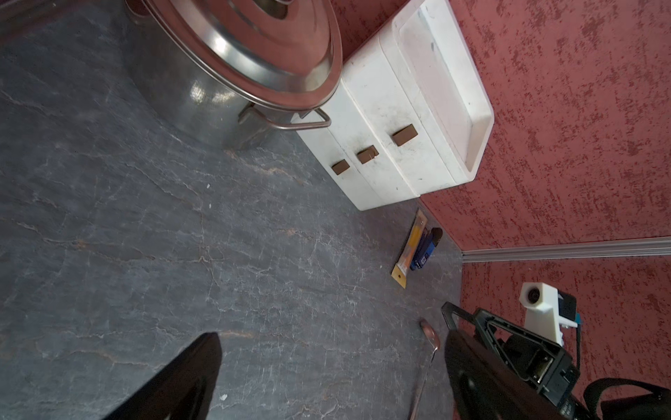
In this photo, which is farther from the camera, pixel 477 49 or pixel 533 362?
pixel 477 49

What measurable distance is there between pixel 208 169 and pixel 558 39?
2.013ft

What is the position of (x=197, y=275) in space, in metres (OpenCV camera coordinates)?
(-0.189, 0.088, 0.330)

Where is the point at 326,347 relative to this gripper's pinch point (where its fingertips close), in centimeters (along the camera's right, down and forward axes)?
(-1.2, 19.6, 35.2)

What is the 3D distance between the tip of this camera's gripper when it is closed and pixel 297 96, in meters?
0.27

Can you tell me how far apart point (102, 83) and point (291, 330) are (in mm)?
424

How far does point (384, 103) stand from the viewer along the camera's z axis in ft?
1.21

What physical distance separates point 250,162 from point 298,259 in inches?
7.31

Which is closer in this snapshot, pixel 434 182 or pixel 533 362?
pixel 533 362

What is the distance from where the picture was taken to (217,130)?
12.71 inches

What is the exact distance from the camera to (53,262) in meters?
0.25

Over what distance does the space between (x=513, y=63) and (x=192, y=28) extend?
0.54 meters

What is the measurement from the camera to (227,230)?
0.37 metres

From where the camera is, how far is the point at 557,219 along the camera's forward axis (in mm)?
698

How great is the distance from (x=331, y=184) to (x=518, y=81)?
1.369 ft

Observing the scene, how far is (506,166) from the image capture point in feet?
2.03

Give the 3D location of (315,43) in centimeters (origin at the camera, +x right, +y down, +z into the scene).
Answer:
(-2.3, -19.8, 30.4)

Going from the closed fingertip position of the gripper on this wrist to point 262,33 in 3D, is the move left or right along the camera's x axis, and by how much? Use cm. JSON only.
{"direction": "left", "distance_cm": 7.6}

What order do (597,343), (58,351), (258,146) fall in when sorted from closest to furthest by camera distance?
1. (58,351)
2. (258,146)
3. (597,343)

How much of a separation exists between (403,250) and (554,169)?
410 millimetres

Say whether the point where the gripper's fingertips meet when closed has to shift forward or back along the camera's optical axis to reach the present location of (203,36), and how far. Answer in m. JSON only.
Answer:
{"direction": "forward", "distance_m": 0.127}

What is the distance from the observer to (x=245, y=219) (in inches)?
15.26

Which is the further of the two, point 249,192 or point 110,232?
point 249,192

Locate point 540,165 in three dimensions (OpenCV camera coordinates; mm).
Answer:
(515, -100, 583)

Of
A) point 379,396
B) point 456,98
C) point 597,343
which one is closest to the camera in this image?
point 456,98

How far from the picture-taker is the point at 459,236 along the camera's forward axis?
922mm

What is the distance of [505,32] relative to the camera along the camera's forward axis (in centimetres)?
41.4
